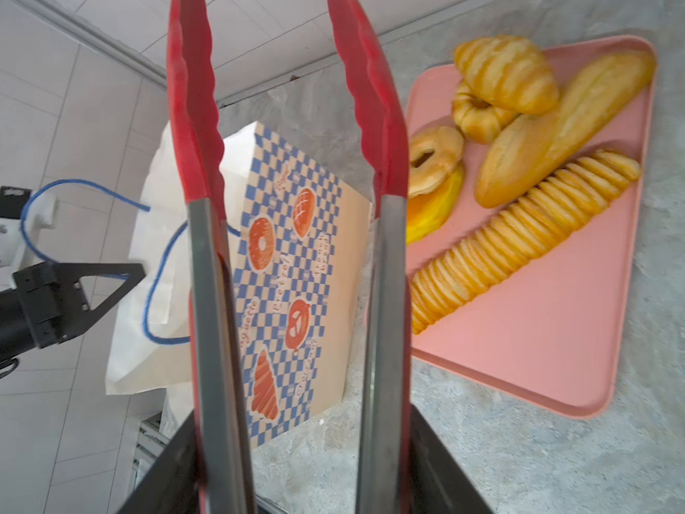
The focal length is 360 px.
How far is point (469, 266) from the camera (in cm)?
41.5
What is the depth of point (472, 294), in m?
0.421
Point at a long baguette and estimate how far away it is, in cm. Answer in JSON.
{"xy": [559, 205], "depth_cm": 37.1}
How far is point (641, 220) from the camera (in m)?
0.353
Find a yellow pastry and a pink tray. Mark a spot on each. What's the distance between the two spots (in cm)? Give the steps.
Yellow pastry: pixel (503, 66), depth ≈ 37.8 cm
Pink tray: pixel (531, 340), depth ≈ 38.7 cm
Offset across the image ≈ 27.5 cm
Depth offset = 38.7 - 37.8 = 0.9 cm
Total distance = √(offset across the image² + depth offset²) = √(27.5² + 0.9²) = 27.5 cm
